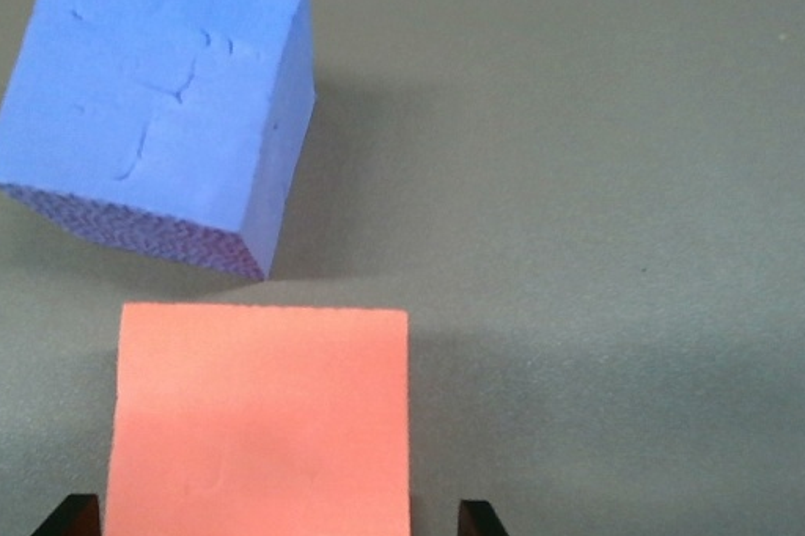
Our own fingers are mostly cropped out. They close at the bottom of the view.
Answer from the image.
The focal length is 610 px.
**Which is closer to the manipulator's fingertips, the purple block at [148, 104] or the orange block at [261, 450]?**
the orange block

